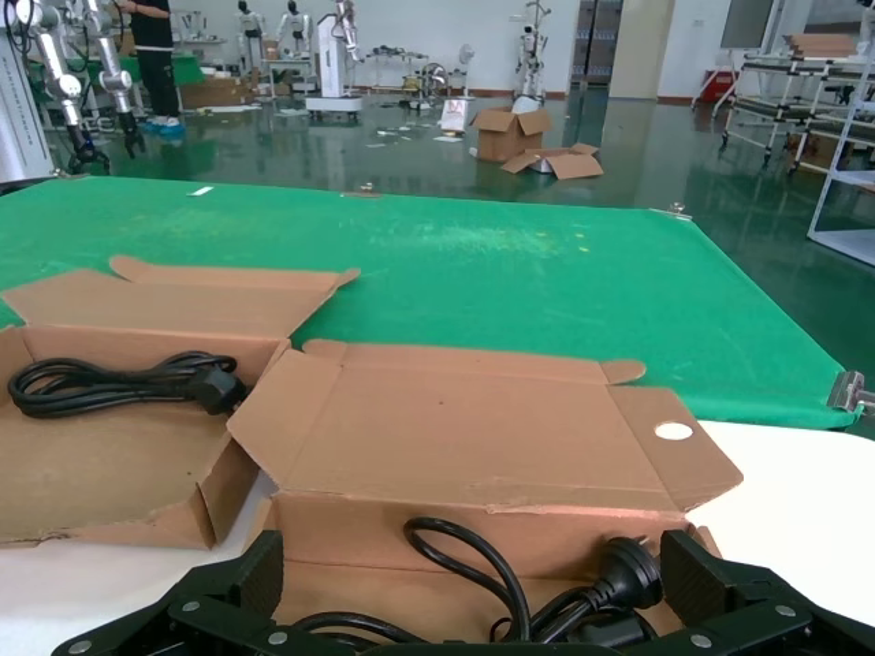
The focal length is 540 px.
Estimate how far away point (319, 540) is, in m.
0.314
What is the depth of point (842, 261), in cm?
233.5
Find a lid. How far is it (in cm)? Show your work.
Pixel: (521, 429)
Endpoints: (234, 414), (710, 440)
Apparent size = √((710 − 234)² + (440 − 414)²) = 477 px
Actual size ≈ 31.5 cm
Depth = focal length × actual size / apparent size = 540 × 31.5 / 477 = 35.7 cm
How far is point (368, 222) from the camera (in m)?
0.831
